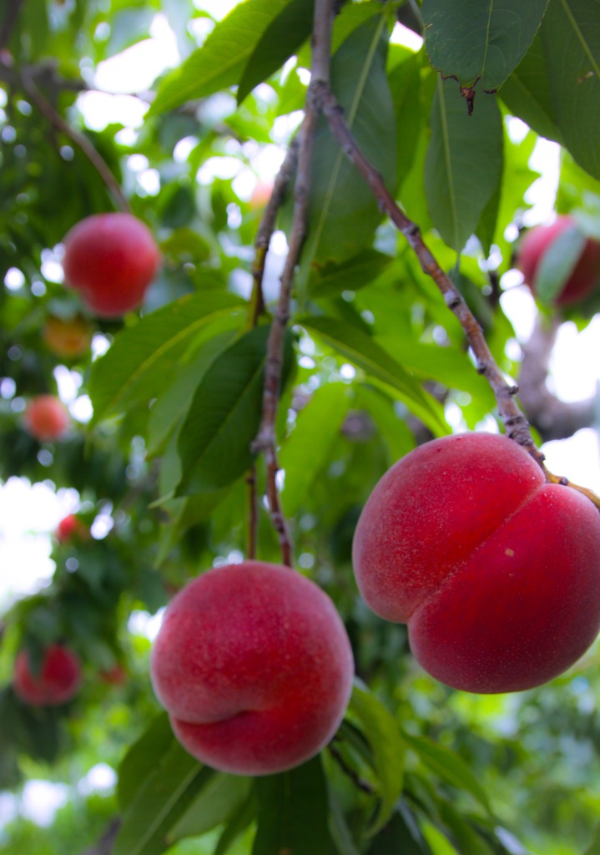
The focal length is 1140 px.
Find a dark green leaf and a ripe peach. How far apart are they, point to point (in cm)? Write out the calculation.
Dark green leaf: pixel (461, 163), depth ≈ 42.8 cm
Ripe peach: pixel (253, 667), depth ≈ 40.8 cm
Offset in the image plane ≈ 20.1 cm
Depth offset = 42.8 - 40.8 = 2.0 cm
Distance = sqrt(offset in the image plane^2 + depth offset^2) = sqrt(20.1^2 + 2.0^2) = 20.2 cm
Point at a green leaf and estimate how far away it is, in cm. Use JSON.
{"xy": [330, 166], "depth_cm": 44.6}
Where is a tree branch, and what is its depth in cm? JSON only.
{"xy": [75, 139], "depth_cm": 76.9}
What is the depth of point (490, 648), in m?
0.346
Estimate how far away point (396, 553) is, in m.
0.360
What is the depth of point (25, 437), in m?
1.013
